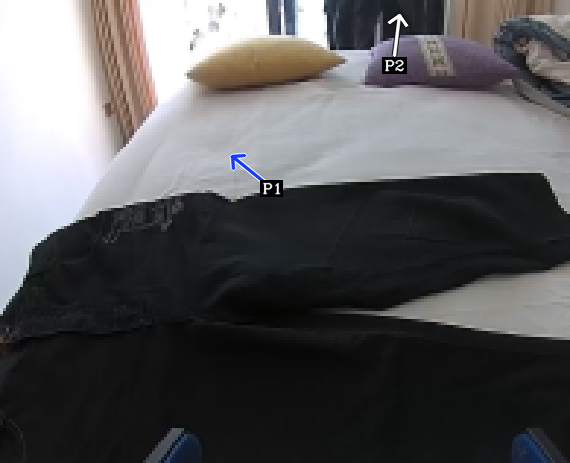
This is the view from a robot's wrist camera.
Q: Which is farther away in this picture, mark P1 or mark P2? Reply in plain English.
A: Out of mark P1 and mark P2, the one further from the camera is mark P2.
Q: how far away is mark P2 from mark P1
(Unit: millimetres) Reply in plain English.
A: The direct distance between mark P1 and mark P2 works out to 1865 mm.
